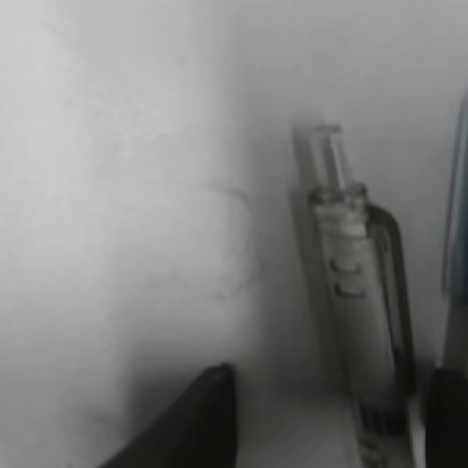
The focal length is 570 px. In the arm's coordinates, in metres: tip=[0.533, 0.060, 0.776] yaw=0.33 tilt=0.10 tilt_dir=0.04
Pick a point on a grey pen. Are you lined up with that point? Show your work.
Grey pen: at (369, 315)
Spot straight below the gripper: (325, 407)
Gap right in the image ≈ 0.007 m
Gap up in the image ≈ 0.027 m
Image right, in the arm's axes = (cos(yaw), sin(yaw)) = (cos(0.33), sin(0.33)) = (0.946, 0.324)
Image up, in the arm's axes = (-sin(yaw), cos(yaw)) = (-0.324, 0.946)
Move = gap right × image right + gap up × image up = 0.007 × (0.946, 0.324) + 0.027 × (-0.324, 0.946) = (-0.002, 0.028) m
Target = tip + move = (0.533, 0.060) + (-0.002, 0.028) = (0.531, 0.088) m
Distance to move = √((-0.002)² + 0.028²) = 0.028 m
Lined up (within 0.02 m)? 0.028 ≥ 0.02, so no
